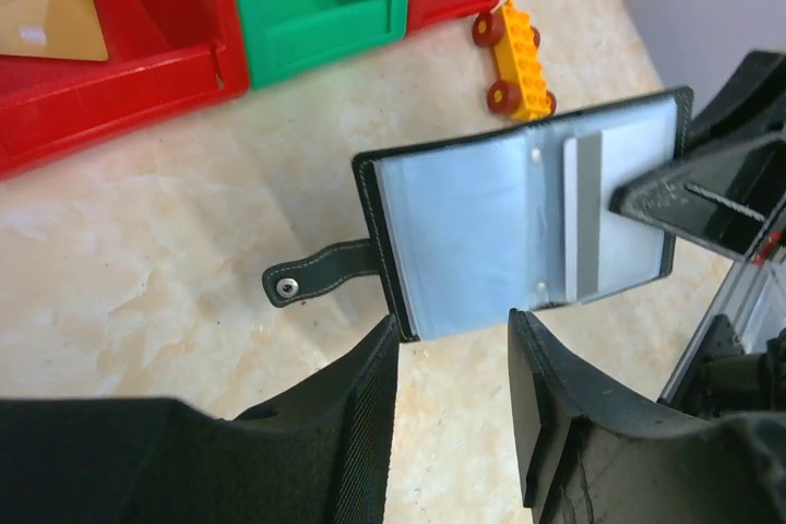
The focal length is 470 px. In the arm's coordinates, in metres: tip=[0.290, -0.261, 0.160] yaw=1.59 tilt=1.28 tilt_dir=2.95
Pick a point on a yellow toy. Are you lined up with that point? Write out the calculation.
Yellow toy: at (522, 100)
Spot straight below the gripper: (306, 368)
Offset right in the image ≈ 0.144 m
Offset up in the image ≈ 0.226 m
Image right, in the arm's axes = (cos(yaw), sin(yaw)) = (cos(1.59), sin(1.59)) = (-0.019, 1.000)
Image up, in the arm's axes = (-sin(yaw), cos(yaw)) = (-1.000, -0.019)
Move = offset right · image right + offset up · image up = 0.144 · (-0.019, 1.000) + 0.226 · (-1.000, -0.019) = (-0.229, 0.140) m
New position = tip + move = (0.290, -0.261) + (-0.229, 0.140) = (0.061, -0.121) m
Length of the move = √((-0.229)² + 0.140²) = 0.268 m
Lined up (within 0.02 m)? 0.268 ≥ 0.02, so no
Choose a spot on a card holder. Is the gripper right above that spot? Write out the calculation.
Card holder: at (464, 202)
Spot straight below the gripper: (306, 368)
Offset right in the image ≈ 0.024 m
Offset up in the image ≈ 0.063 m
Image right, in the arm's axes = (cos(yaw), sin(yaw)) = (cos(1.59), sin(1.59)) = (-0.019, 1.000)
Image up, in the arm's axes = (-sin(yaw), cos(yaw)) = (-1.000, -0.019)
Move = offset right · image right + offset up · image up = 0.024 · (-0.019, 1.000) + 0.063 · (-1.000, -0.019) = (-0.063, 0.023) m
New position = tip + move = (0.290, -0.261) + (-0.063, 0.023) = (0.227, -0.238) m
Length of the move = √((-0.063)² + 0.023²) = 0.067 m
Lined up (within 0.02 m)? 0.067 ≥ 0.02, so no
